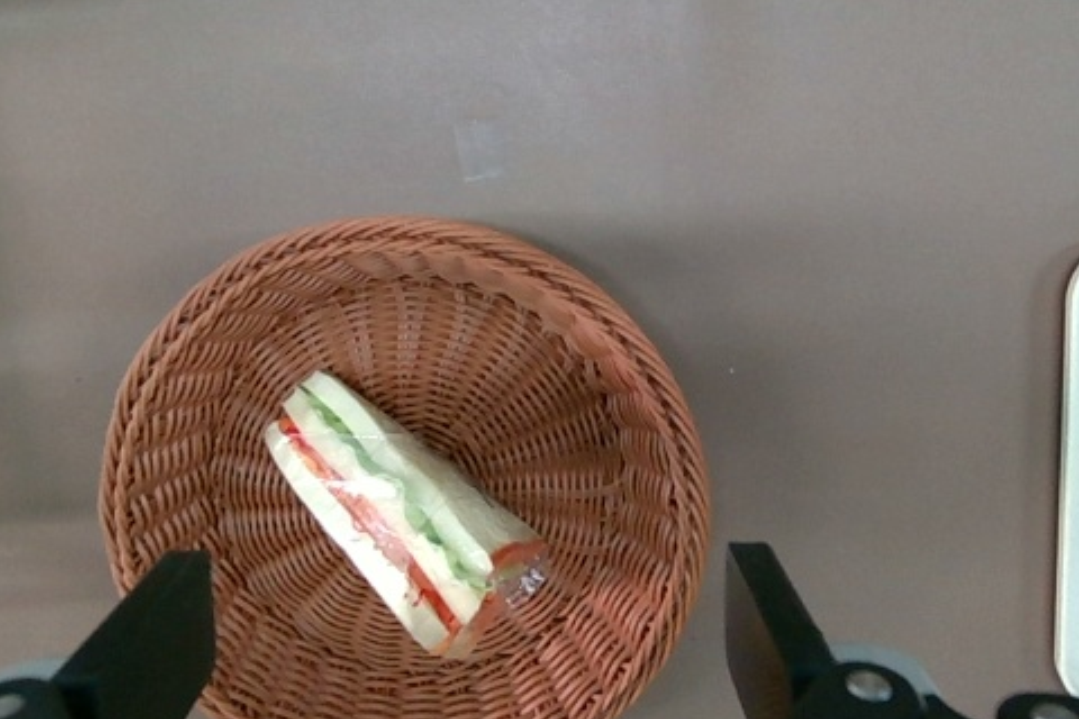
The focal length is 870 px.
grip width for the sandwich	2.3 inches
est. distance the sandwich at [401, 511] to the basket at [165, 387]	5.4 inches
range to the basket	16.8 inches
